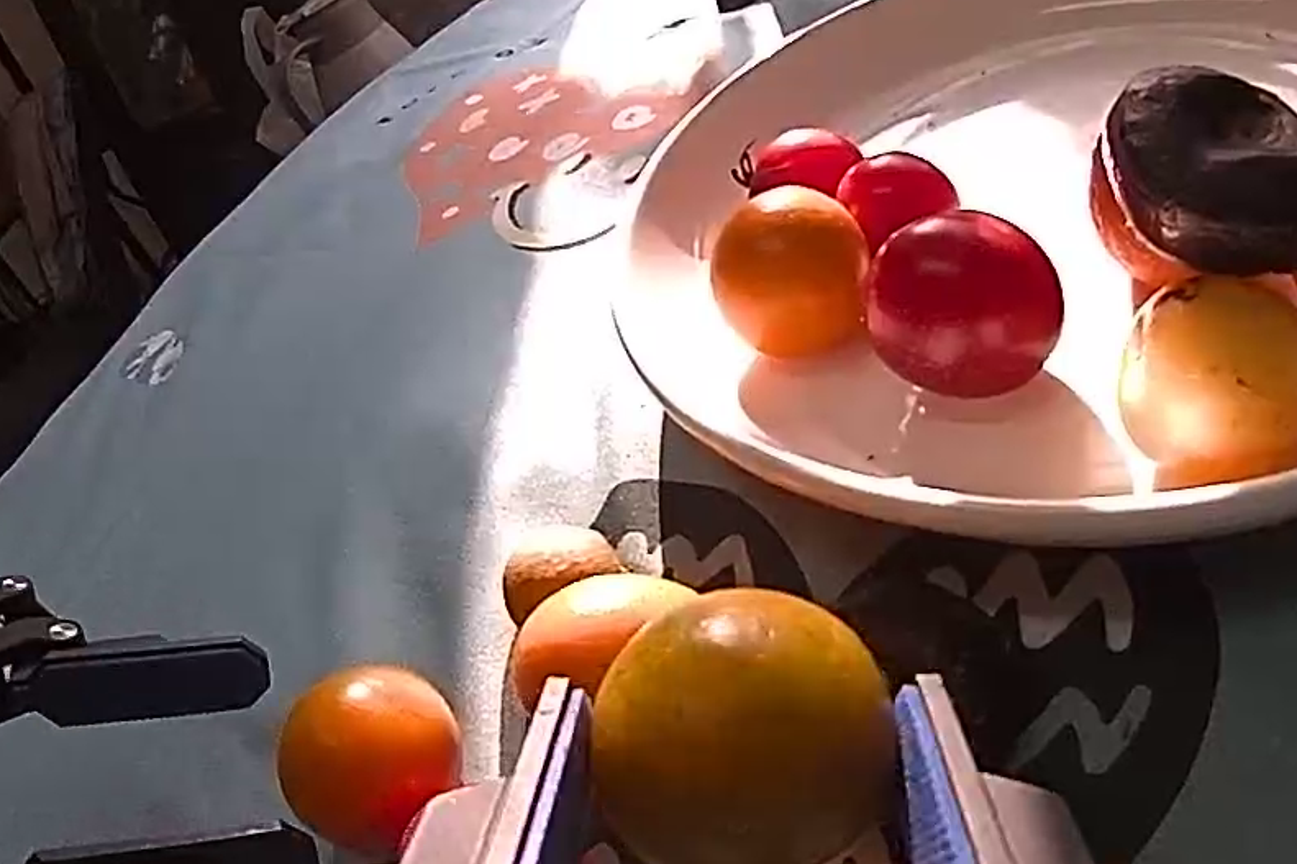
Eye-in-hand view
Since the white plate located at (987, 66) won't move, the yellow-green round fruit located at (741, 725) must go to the right in the image to meet it.
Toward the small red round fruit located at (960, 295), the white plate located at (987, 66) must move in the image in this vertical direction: down.
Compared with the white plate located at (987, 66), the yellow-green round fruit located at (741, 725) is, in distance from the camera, closer.
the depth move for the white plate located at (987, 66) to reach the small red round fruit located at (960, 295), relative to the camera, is closer
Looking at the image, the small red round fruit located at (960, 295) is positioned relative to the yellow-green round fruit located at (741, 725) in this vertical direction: up.
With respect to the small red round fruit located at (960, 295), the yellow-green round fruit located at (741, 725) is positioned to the left in the frame.
